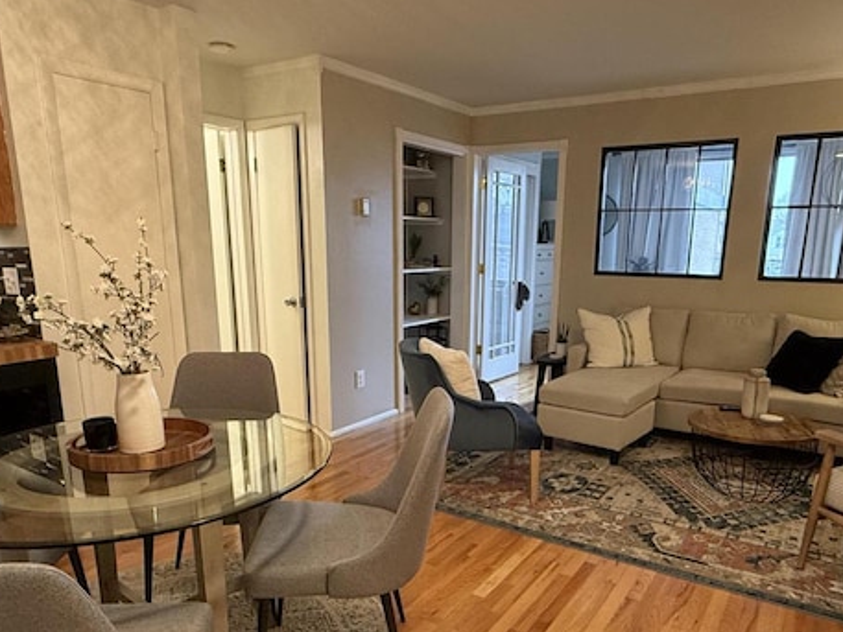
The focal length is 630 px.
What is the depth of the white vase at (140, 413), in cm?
173.8
